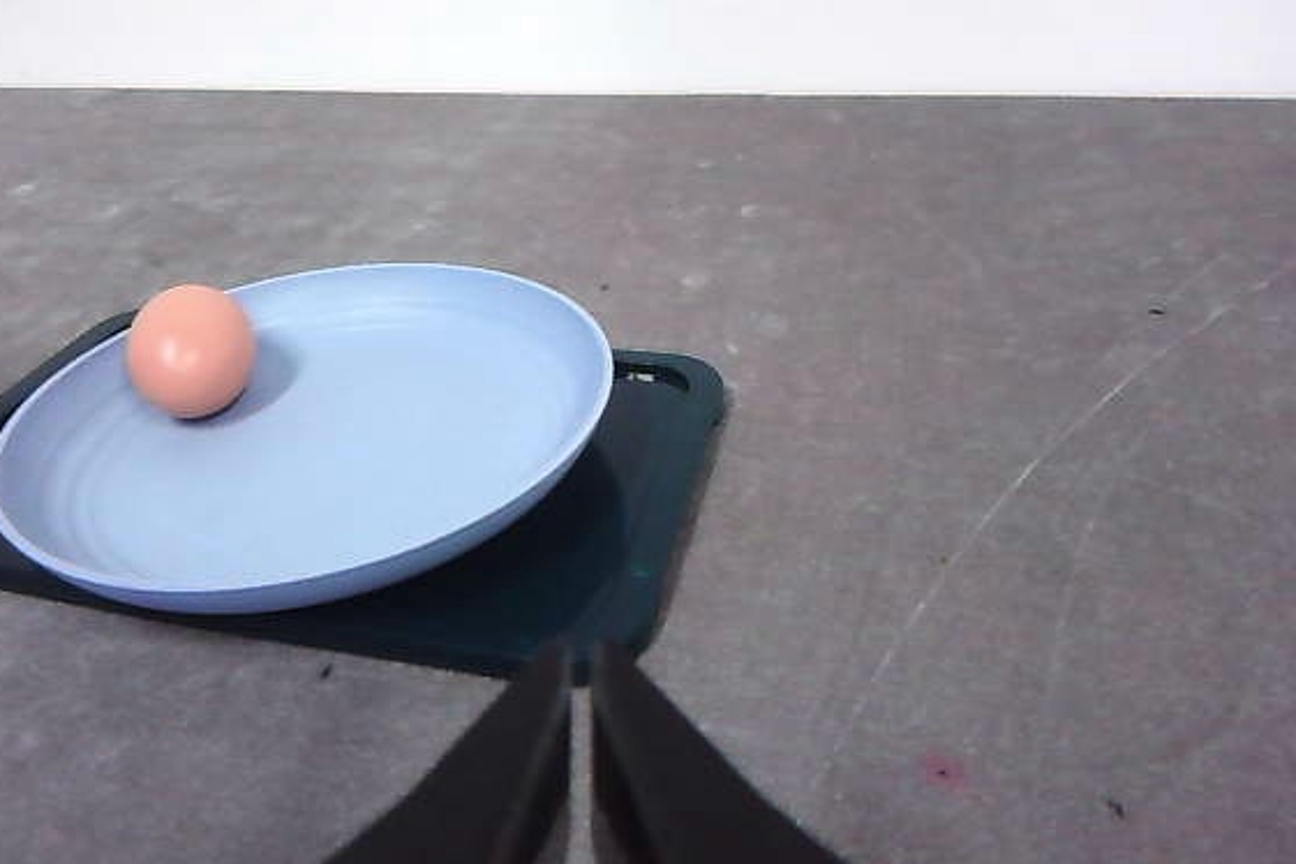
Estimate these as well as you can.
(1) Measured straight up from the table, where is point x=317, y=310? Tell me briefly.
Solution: Its height is 1.9 cm.
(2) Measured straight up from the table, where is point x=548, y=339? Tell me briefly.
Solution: Its height is 2.4 cm.
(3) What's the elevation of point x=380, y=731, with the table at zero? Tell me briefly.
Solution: It's 0.0 cm up.
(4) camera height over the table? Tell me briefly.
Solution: The camera is at 21.0 cm.
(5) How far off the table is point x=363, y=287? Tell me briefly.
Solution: It's 2.5 cm up.
